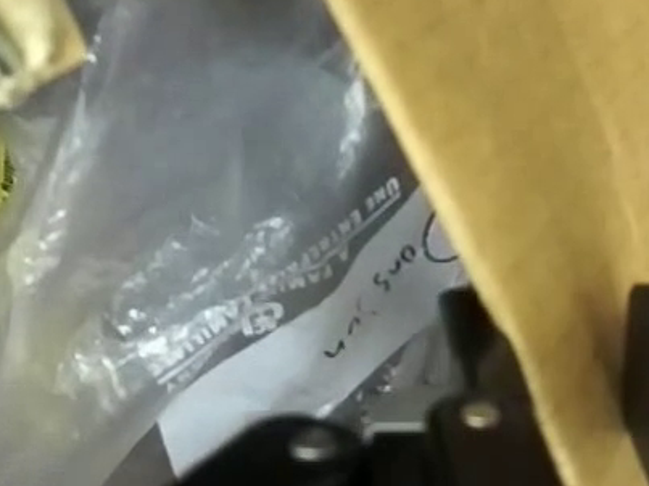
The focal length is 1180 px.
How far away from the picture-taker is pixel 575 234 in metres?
0.17

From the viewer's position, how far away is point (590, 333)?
17.0cm

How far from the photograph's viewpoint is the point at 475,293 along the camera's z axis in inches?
6.42

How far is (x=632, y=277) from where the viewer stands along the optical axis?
18.3cm

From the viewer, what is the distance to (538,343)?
158 millimetres

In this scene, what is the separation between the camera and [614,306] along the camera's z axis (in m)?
0.18
